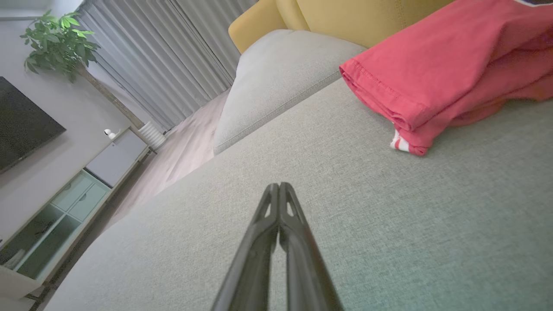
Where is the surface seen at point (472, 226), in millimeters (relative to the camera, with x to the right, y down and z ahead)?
(123, 34, 129)

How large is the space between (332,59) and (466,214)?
55.2 centimetres

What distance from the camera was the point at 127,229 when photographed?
44.2cm

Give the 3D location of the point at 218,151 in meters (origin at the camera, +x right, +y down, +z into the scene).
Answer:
(-0.181, -0.065, 0.661)

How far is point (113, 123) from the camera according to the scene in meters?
2.923

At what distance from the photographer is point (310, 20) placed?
1.213 metres

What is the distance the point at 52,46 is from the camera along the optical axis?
2.277 meters

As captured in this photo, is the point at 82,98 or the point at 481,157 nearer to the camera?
the point at 481,157

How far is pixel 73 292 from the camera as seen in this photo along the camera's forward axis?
0.385m

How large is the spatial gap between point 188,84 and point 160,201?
3641 millimetres

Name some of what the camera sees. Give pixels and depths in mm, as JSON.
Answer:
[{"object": "TV cabinet", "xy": [73, 194], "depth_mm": 1816}]

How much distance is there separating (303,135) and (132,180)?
9.812ft

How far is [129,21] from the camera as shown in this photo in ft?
9.668

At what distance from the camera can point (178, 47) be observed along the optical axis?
3191 mm

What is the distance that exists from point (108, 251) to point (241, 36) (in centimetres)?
273.8

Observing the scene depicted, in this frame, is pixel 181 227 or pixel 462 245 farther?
pixel 181 227

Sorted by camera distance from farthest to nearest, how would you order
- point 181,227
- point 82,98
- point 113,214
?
point 82,98
point 113,214
point 181,227

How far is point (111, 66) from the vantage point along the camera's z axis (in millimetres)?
3250
